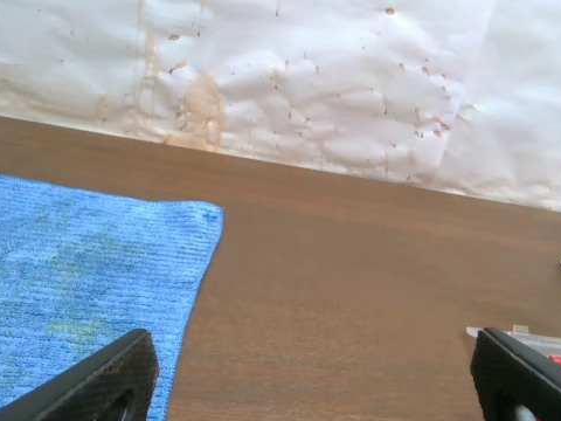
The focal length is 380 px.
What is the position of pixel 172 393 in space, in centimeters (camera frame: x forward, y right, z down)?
(25.8, -7.2, 12.3)

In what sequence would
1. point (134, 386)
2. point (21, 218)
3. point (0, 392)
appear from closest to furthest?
point (134, 386), point (0, 392), point (21, 218)

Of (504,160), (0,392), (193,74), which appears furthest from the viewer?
(504,160)

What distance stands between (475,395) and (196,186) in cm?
38.4

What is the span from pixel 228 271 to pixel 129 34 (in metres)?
0.383

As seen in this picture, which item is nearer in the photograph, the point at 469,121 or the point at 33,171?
the point at 33,171

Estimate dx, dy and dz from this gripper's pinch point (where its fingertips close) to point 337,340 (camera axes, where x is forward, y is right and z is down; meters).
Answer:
(0.222, 0.042, 0.074)

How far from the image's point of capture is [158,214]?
42.7cm

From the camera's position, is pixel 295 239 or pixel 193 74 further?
pixel 193 74

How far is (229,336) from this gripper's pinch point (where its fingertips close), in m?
0.225

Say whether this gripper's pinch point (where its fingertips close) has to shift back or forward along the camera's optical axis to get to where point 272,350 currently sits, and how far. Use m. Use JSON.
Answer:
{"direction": "forward", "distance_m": 0.205}

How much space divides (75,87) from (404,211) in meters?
0.517

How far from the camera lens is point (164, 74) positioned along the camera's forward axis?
56.3cm

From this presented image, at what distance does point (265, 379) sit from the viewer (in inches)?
10.90

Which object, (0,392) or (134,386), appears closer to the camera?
(134,386)

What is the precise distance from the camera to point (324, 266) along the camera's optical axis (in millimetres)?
402

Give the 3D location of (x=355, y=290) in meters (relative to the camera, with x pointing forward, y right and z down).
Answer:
(0.376, 0.076, 0.080)

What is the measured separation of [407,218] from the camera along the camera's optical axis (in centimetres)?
52.4

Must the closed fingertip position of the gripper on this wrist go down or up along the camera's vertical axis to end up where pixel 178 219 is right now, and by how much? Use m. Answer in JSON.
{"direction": "up", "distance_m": 0.026}

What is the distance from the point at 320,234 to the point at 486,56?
36.6 cm

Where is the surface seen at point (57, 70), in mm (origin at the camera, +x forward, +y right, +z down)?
(567, -321, -202)

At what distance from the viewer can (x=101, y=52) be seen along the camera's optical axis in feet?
1.812

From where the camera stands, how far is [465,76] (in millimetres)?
546

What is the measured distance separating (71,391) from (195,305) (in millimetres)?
263

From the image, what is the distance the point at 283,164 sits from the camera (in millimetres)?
613

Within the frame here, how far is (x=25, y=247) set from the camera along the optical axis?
1.161 ft

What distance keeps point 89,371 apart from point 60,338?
0.791 ft
